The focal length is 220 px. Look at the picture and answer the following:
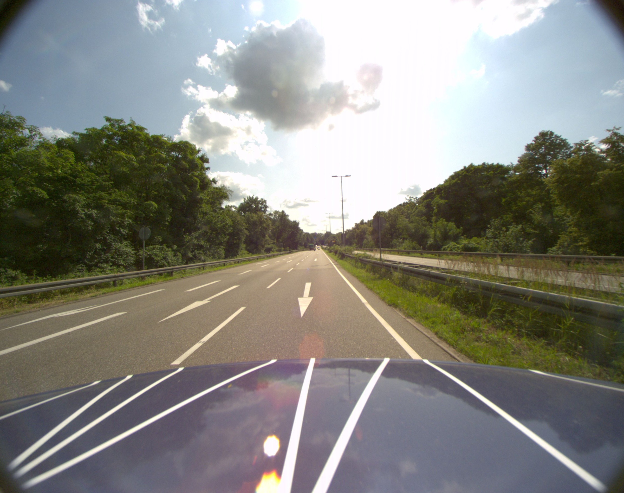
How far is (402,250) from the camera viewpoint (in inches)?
1340

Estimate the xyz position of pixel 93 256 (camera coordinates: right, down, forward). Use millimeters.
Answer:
(-13810, 442, 13749)

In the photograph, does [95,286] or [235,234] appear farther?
[235,234]

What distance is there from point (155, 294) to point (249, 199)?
4689cm

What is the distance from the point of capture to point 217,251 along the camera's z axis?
28222 millimetres

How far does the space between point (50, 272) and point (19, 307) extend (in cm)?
663

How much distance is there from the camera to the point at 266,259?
37.5 metres

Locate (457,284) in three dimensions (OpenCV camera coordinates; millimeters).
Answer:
(3117, 767, 4725)

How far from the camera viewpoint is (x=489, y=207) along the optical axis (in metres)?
40.5

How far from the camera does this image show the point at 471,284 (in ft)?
15.5

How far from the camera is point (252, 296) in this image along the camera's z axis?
8.04m

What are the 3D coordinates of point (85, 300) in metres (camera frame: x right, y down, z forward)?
(-8.79, 1.99, 8.46)

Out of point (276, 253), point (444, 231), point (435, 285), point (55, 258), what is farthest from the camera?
point (276, 253)

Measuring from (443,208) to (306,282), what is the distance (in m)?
43.4

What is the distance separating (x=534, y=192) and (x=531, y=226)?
6.69 m

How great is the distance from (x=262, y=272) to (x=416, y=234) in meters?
27.3

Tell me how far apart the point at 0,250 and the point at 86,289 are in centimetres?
483

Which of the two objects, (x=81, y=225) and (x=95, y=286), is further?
(x=81, y=225)

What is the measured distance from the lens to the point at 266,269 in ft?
62.5

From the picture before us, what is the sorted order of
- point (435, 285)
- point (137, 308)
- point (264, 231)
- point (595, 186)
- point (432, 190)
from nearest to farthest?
point (435, 285)
point (137, 308)
point (595, 186)
point (264, 231)
point (432, 190)

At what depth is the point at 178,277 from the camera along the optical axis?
15192 mm

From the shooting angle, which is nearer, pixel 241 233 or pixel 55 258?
pixel 55 258

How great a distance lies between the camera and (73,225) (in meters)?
13.9
